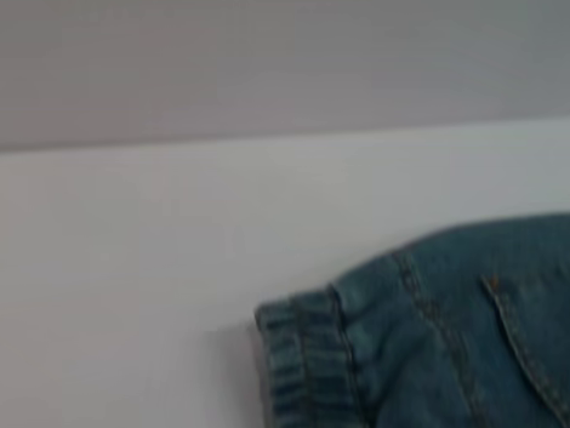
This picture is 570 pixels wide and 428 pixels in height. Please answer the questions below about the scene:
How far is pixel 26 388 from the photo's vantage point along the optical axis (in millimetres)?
330

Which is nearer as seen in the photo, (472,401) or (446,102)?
(472,401)

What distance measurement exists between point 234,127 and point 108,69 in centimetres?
8.6

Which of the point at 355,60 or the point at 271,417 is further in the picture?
the point at 355,60

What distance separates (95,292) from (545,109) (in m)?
0.33

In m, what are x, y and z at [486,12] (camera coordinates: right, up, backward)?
(0.121, 0.121, -0.451)

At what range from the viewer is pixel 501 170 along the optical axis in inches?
18.82

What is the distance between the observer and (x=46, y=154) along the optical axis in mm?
446

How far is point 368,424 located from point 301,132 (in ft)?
0.71

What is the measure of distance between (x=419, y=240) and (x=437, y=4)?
14.3cm

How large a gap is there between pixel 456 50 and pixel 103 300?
262 millimetres

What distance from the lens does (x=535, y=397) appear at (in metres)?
0.35

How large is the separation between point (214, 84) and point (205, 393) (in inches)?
7.52

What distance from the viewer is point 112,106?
437mm

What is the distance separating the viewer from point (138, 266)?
0.39m

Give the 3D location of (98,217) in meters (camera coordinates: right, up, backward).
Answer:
(-0.103, -0.002, -0.412)

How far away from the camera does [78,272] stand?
38.2 cm

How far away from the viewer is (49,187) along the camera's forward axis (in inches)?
16.77

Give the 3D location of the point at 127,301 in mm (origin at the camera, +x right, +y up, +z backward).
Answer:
(-79, -44, -371)

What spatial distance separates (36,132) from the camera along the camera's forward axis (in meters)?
0.44
